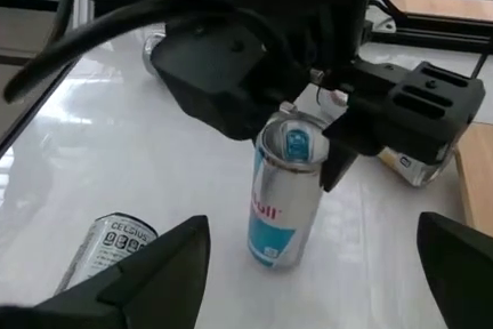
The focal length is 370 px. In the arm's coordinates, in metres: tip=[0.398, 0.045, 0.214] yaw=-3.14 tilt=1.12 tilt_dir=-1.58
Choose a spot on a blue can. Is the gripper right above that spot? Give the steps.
Blue can: at (283, 200)
Where the gripper would land: below the image
Error right in the image ~ -0.004 m
Error up in the image ~ 0.096 m
Image right, in the arm's axes = (cos(yaw), sin(yaw)) = (cos(-3.14), sin(-3.14)) = (-1.000, -0.002)
Image up, in the arm's axes = (-sin(yaw), cos(yaw)) = (0.002, -1.000)
Move = error right * image right + error up * image up = -0.004 * (-1.000, -0.002) + 0.096 * (0.002, -1.000) = (0.004, -0.096) m
Target = tip + move = (0.398, 0.045) + (0.004, -0.096) = (0.402, -0.051) m
Distance to move = sqrt(0.004**2 + (-0.096)**2) = 0.096 m
Lined up (within 0.02 m)? 0.096 >= 0.02, so no
